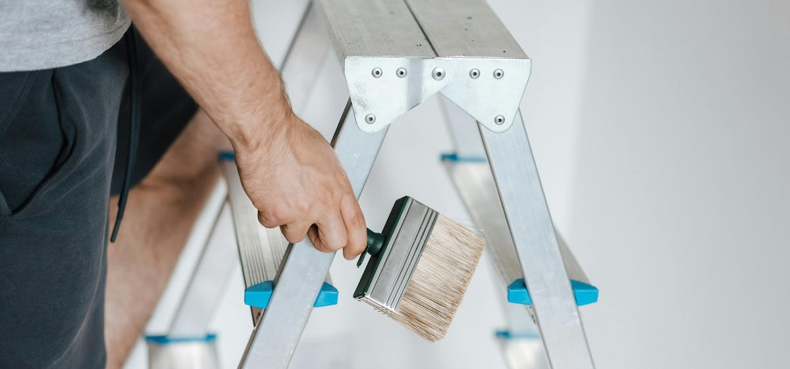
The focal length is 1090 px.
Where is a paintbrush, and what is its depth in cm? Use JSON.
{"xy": [419, 267], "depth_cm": 96.6}
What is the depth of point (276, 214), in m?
0.928
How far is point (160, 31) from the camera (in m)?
0.833
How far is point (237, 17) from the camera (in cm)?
84.0
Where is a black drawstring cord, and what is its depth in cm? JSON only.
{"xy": [131, 126], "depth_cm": 109.7}
